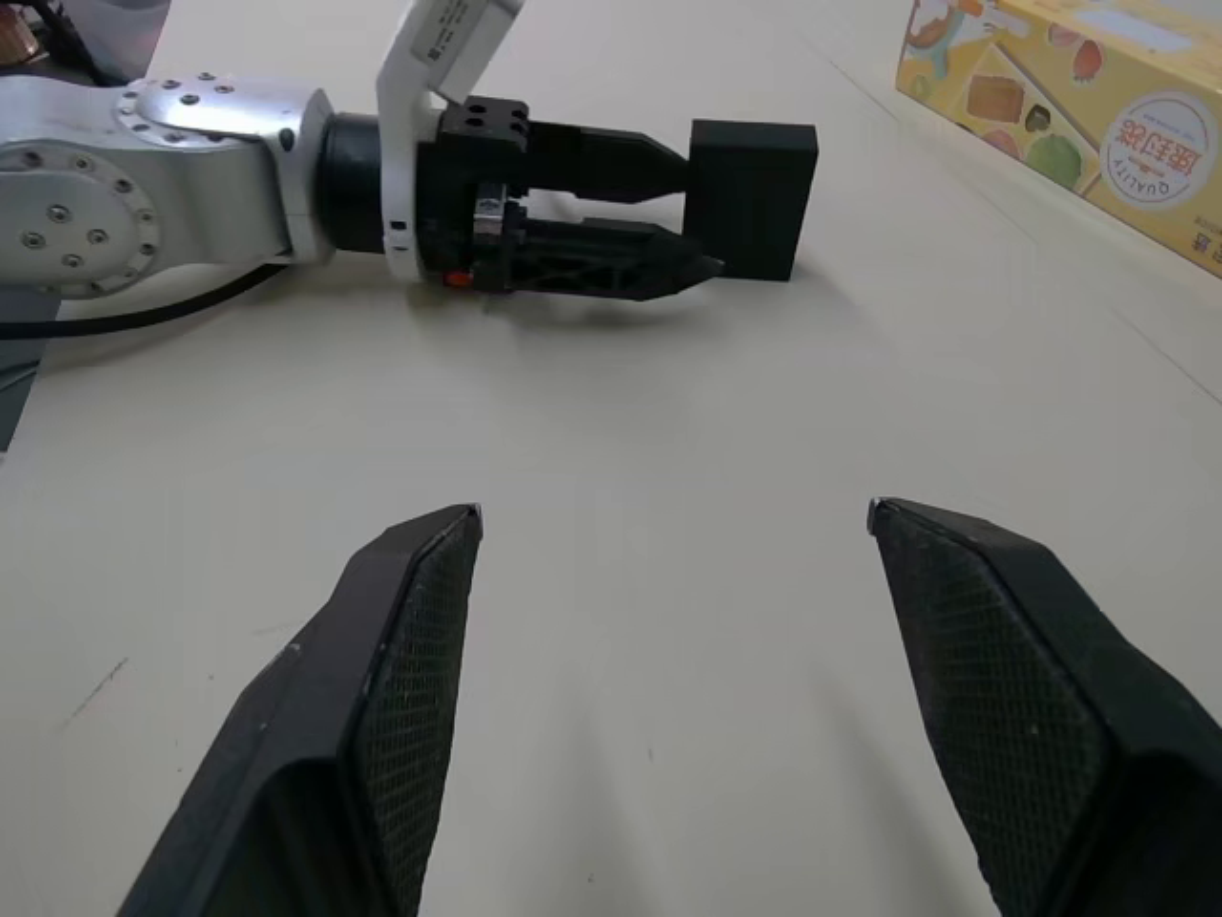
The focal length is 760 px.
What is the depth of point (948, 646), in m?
0.082
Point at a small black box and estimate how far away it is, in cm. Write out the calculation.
Position in the image: (753, 170)
Edge pixels: (744, 277), (756, 124)
Size in the image = sqrt((756 - 744)^2 + (277 - 124)^2) = 153 px
Real size ≈ 5.5 cm
Distance from the camera = focal length * real size / size in the image = 760 * 5.5 / 153 = 27.3 cm
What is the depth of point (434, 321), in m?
0.271
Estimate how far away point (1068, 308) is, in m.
0.293
